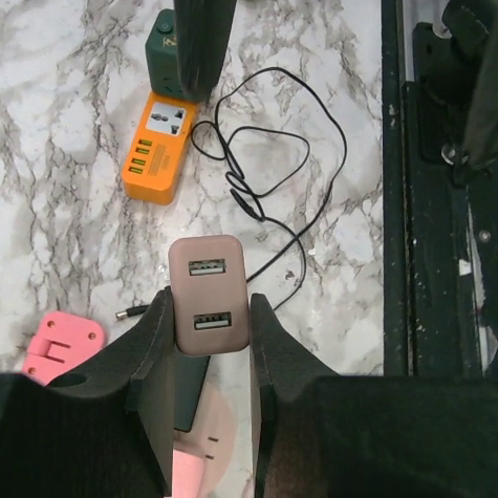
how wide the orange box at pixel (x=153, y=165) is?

Approximately 52 mm.

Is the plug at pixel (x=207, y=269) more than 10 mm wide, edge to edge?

yes

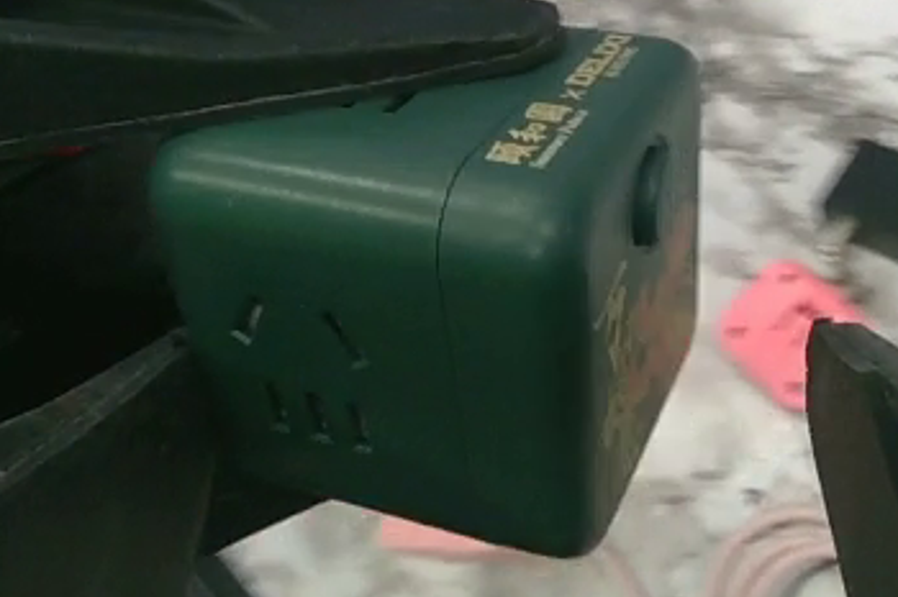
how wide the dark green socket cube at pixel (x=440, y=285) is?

Approximately 70 mm.

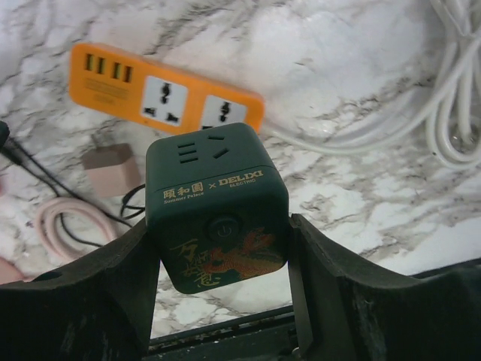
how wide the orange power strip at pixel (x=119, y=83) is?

Approximately 51 mm.

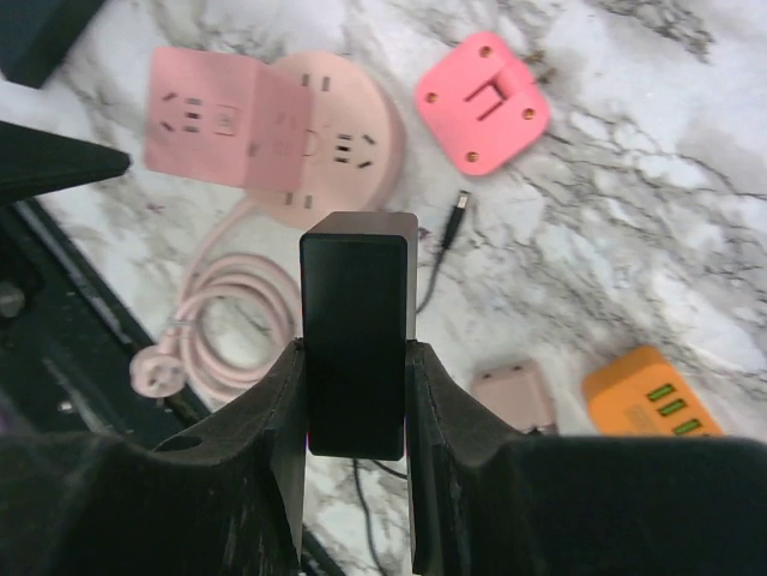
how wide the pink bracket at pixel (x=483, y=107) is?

Approximately 58 mm.

